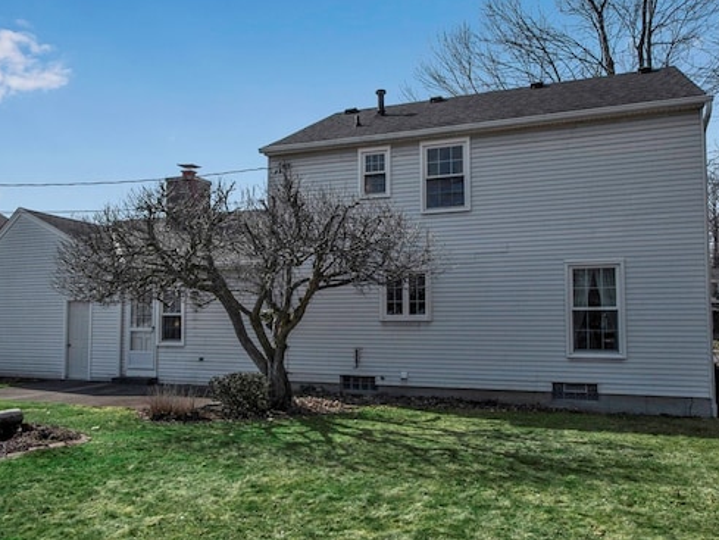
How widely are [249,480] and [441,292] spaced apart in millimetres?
7679

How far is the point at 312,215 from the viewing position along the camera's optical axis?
987 centimetres

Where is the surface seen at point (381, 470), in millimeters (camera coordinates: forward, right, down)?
(6303, 234, 2160)

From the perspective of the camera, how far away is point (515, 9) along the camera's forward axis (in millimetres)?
25107

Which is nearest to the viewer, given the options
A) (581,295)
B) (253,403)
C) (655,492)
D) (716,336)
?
(655,492)

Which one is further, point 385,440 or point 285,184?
point 285,184

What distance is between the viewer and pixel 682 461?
699cm

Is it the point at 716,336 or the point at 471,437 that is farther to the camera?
the point at 716,336

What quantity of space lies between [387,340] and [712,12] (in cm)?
832

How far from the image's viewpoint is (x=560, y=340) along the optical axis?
11.8 m

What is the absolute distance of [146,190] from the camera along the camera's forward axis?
9879 millimetres

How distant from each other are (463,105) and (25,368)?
14.1 meters

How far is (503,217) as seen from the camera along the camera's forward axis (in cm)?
1243

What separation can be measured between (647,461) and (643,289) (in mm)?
5184

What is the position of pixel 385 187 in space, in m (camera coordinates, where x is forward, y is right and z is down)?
(13.38, 0.59, -1.86)

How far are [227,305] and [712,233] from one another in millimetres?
14288

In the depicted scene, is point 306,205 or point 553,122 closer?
point 306,205

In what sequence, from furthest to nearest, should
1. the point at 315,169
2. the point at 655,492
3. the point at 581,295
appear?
the point at 315,169, the point at 581,295, the point at 655,492

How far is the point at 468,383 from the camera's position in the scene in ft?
40.6

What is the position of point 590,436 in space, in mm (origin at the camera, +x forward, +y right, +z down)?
(8506, 3284, 2375)

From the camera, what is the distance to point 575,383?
38.4ft

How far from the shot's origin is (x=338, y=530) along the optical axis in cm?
450

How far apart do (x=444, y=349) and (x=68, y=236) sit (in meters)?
10.9
